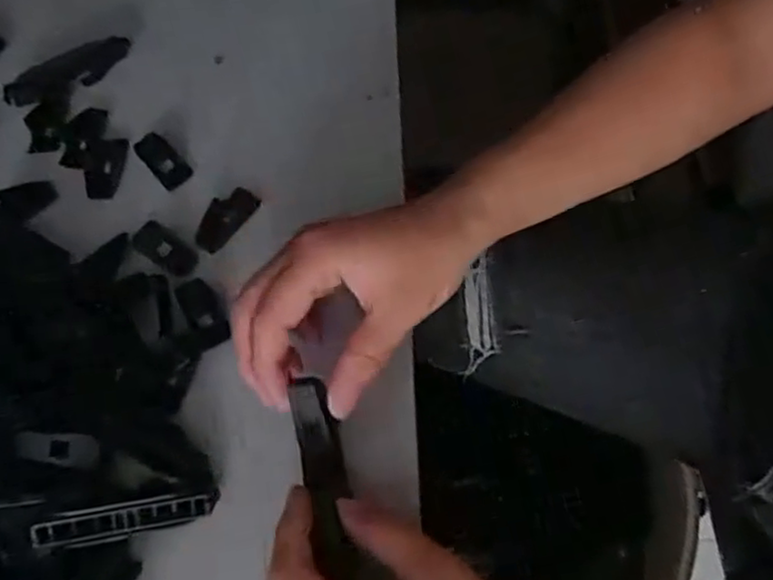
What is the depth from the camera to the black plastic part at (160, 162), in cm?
40.0
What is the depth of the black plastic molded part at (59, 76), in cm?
42.4
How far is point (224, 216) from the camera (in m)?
0.38
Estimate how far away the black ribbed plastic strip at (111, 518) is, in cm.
30.4
